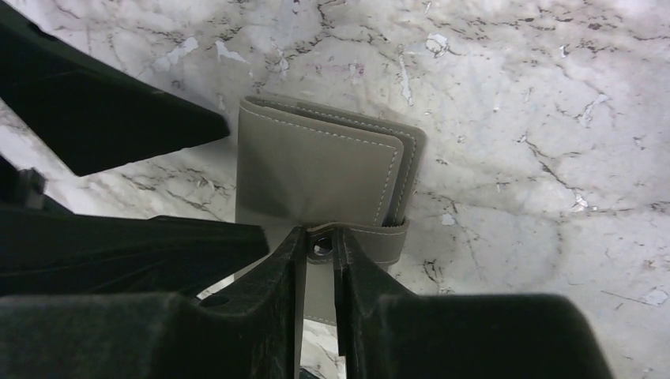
What distance is the card holder near <316, 166> from the camera at?
=> around 5.7in
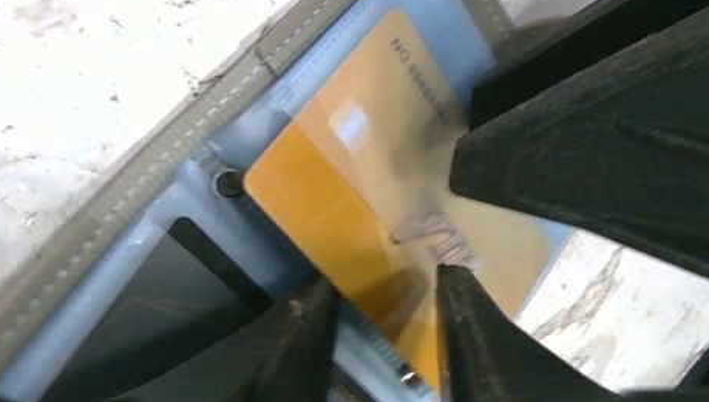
What distance is the dark card near <128, 311> from the camera at?
=> around 5.1in
